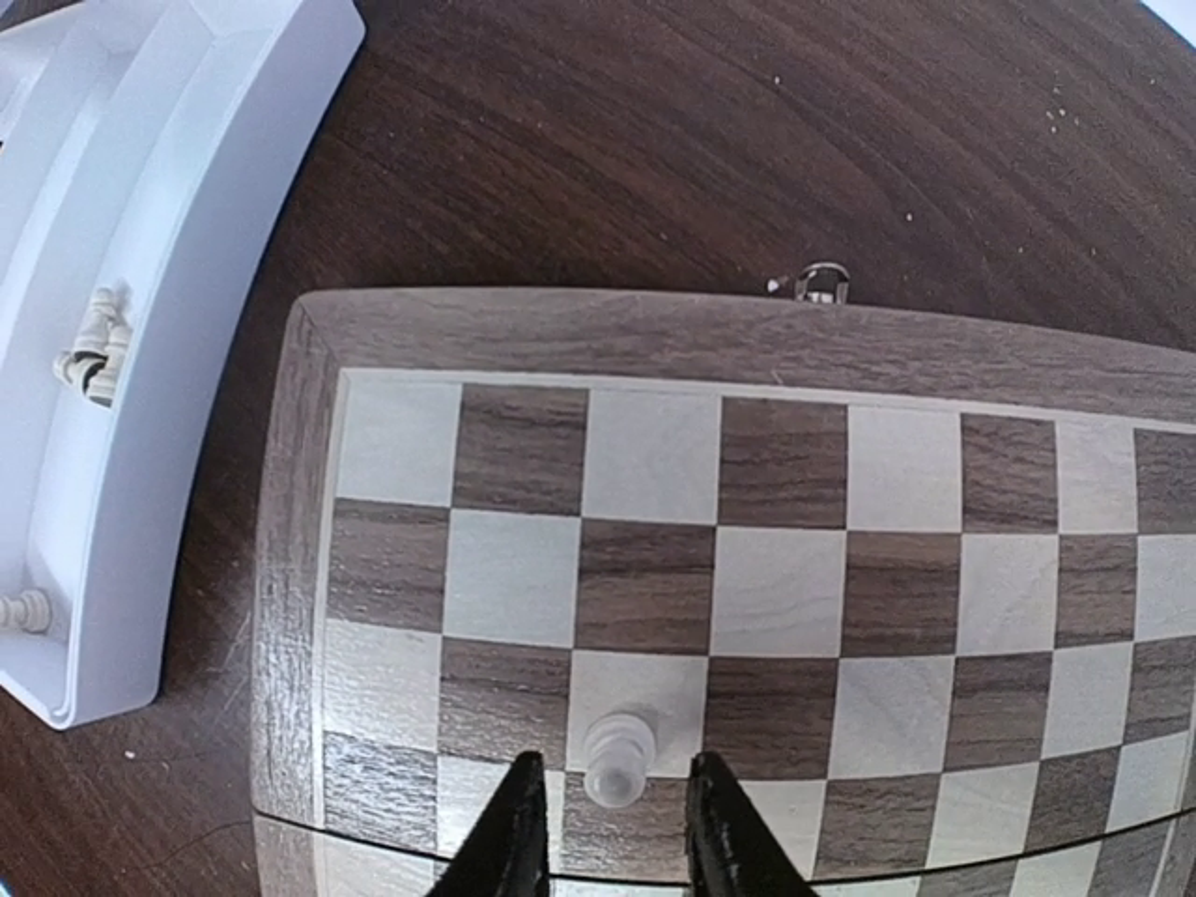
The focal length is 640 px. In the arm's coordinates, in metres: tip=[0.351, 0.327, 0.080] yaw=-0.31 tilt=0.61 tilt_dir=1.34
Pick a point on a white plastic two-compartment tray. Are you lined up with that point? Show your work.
White plastic two-compartment tray: at (159, 120)
Where the gripper would land, going straight down: (627, 723)
Offset right in the image: about -0.188 m
Offset up in the image: about 0.207 m
Image right, in the arm's axes = (cos(yaw), sin(yaw)) = (cos(-0.31), sin(-0.31)) = (0.952, -0.305)
Image up, in the arm's axes = (-sin(yaw), cos(yaw)) = (0.305, 0.952)
Move = offset right * image right + offset up * image up = -0.188 * (0.952, -0.305) + 0.207 * (0.305, 0.952) = (-0.116, 0.254) m
Target = tip + move = (0.351, 0.327) + (-0.116, 0.254) = (0.235, 0.581) m
Length of the move = sqrt((-0.116)^2 + 0.254^2) = 0.279 m
Lined up (within 0.02 m)? 0.279 >= 0.02, so no
